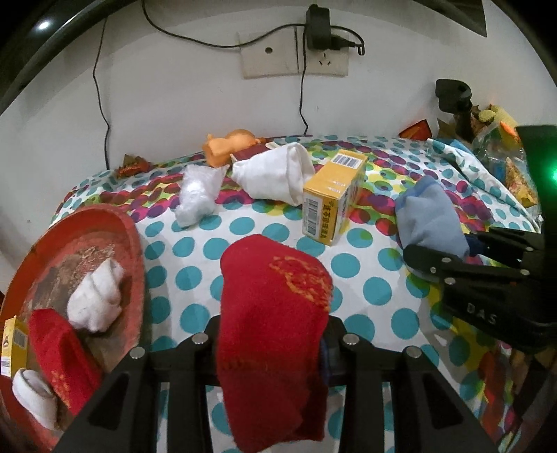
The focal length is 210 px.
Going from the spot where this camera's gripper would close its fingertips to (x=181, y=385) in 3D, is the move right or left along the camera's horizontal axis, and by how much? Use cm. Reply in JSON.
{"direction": "left", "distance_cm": 2.9}

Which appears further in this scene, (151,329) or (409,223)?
(409,223)

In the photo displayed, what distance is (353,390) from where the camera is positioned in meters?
0.052

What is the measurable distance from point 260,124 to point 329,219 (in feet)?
0.814

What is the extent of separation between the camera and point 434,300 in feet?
0.433

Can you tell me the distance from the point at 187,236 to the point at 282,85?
0.270 meters

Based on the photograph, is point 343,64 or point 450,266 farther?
point 343,64

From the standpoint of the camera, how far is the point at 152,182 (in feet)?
0.921

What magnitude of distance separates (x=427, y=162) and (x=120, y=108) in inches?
21.04

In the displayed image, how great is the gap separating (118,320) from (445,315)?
0.881 feet

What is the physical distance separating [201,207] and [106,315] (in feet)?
0.434

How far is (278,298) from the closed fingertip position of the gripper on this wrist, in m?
0.044

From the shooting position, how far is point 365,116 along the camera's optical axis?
1.049 ft

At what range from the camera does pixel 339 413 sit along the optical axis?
0.092 meters

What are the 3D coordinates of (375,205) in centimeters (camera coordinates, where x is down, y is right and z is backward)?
(-3.9, 10.9, -21.1)

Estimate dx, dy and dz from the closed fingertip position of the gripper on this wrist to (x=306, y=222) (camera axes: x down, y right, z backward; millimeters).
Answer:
(-50, 26, -46)

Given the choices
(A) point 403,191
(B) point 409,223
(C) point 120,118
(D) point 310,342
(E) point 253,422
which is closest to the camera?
(E) point 253,422

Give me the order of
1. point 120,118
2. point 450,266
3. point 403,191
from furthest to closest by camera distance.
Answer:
point 120,118, point 403,191, point 450,266

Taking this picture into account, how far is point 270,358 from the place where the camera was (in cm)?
7.0

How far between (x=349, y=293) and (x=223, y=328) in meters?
0.103

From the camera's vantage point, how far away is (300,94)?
28.6 centimetres

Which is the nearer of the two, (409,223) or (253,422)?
(253,422)

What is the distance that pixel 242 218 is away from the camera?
0.689 ft

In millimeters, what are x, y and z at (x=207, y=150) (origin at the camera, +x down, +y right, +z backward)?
(-124, -93, -266)

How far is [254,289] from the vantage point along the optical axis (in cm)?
8.8

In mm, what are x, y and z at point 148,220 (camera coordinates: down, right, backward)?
(-24, -150, -221)

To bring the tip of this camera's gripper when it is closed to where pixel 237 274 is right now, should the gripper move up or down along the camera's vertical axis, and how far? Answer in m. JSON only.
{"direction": "up", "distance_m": 0.019}
